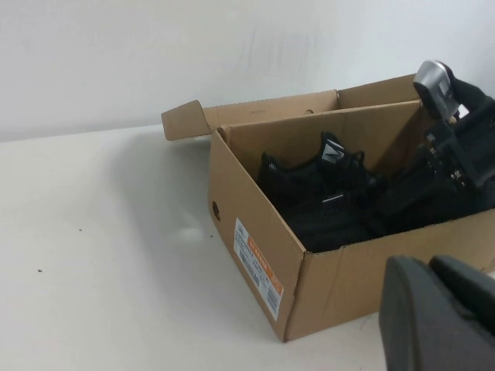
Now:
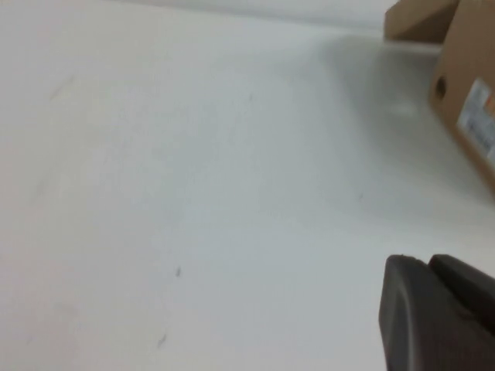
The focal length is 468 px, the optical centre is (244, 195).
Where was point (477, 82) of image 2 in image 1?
[238, 220]
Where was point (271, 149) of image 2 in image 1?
[67, 341]
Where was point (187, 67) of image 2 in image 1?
out of view
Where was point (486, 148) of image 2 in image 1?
[256, 281]
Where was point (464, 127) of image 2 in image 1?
[238, 255]
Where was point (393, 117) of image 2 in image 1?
[182, 248]
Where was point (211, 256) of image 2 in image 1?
out of view
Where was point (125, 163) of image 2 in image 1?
out of view
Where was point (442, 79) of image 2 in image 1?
[215, 203]
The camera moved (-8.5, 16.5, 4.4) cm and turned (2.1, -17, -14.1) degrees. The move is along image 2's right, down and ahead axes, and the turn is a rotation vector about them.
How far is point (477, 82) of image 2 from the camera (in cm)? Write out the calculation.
Match in image 1: (238, 220)
Lens distortion: small
Without the rotation = (238, 220) rotated by (-2.1, 17, 14.1) degrees = (371, 254)
Parallax in y = 254 − 82 = 172 px
Pixels from centre = 254 − 195 = 59 px
Depth = (focal length × move down − pixels from centre × move ahead) / parallax = (468 × 16.5 − 59 × 4.4) / 172 = (7722 − 259.6) / 172 = 7462.4 / 172 = 43.4 cm
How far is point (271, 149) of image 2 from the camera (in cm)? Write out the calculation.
Match in image 1: (67, 341)
Lens distortion: small
Without the rotation = (67, 341) rotated by (-2.1, 17, 14.1) degrees = (182, 320)
Parallax in y = 320 − 149 = 171 px
Pixels from centre = 320 − 195 = 125 px
Depth = (focal length × move down − pixels from centre × move ahead) / parallax = (468 × 16.5 − 125 × 4.4) / 171 = (7722 − 550) / 171 = 7172 / 171 = 41.9 cm
